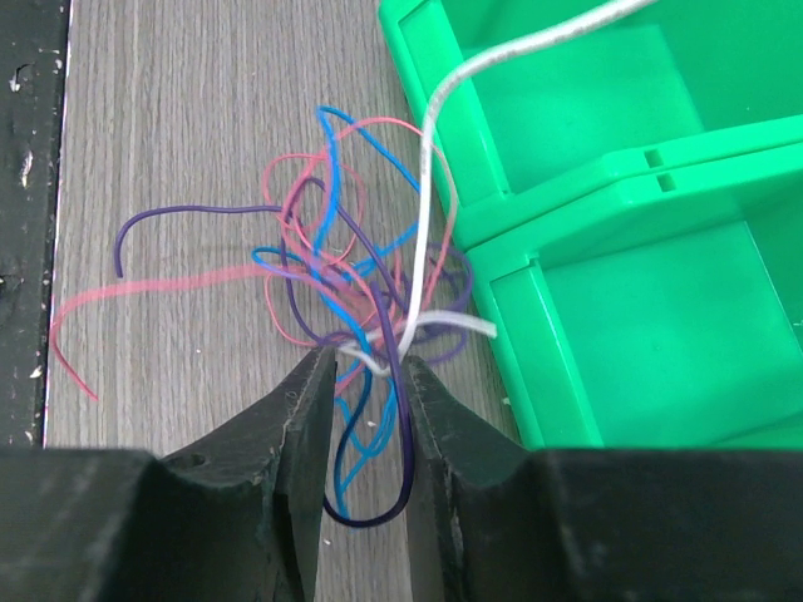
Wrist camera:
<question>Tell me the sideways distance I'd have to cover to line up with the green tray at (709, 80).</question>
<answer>17.8 cm to the right.</answer>
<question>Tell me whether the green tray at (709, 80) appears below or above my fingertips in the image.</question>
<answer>Above.</answer>
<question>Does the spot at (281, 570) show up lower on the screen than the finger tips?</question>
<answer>Yes.</answer>
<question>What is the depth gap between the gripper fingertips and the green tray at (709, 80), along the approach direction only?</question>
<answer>18.7 cm.</answer>
